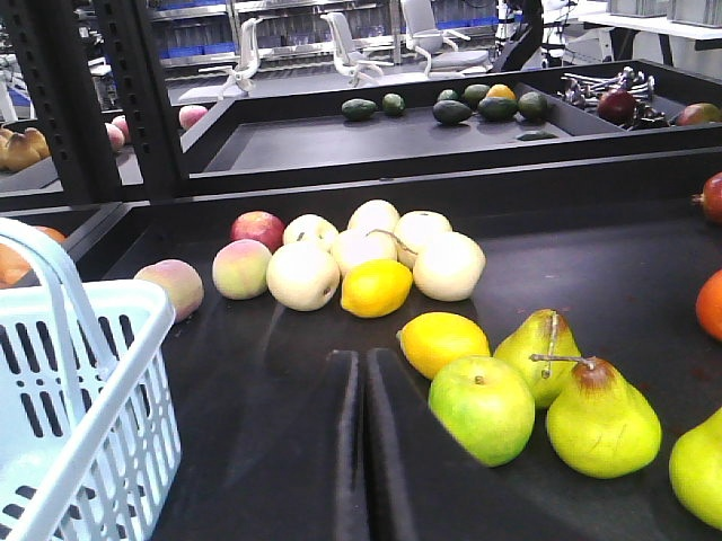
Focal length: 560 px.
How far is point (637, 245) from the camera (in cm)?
74.5
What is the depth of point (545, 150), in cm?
94.7
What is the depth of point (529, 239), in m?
0.792
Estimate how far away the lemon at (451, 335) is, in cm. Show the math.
Actual span ≈ 7.3 cm
Endpoints: (405, 355), (478, 325)
Span in the image = √((478 - 405)² + (355 - 325)²) = 79 px
Distance = focal length · actual span / span in the image = 560 · 7.3 / 79 = 51.7 cm
